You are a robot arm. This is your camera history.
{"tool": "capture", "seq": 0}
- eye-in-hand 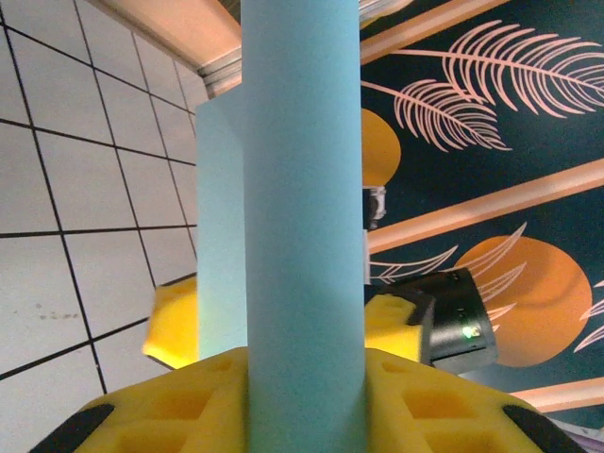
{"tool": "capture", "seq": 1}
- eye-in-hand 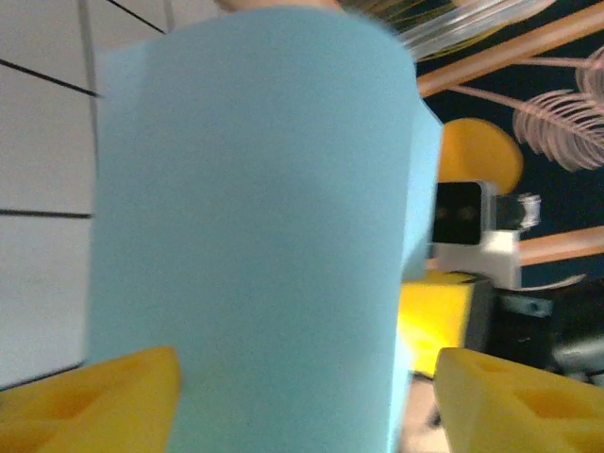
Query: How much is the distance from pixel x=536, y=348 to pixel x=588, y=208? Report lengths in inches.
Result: 20.8 in.
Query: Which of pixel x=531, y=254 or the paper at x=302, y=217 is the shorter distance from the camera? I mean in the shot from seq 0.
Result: The paper at x=302, y=217.
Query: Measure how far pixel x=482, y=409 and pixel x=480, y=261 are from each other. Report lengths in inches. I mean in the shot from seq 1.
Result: 7.2 in.
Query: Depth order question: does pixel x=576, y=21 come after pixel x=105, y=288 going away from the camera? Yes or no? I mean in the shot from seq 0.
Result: Yes.
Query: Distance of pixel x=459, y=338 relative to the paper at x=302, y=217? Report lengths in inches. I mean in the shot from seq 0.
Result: 8.6 in.
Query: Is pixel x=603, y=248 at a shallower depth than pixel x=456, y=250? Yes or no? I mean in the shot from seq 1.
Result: No.
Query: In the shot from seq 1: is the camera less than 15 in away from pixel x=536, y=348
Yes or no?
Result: Yes.
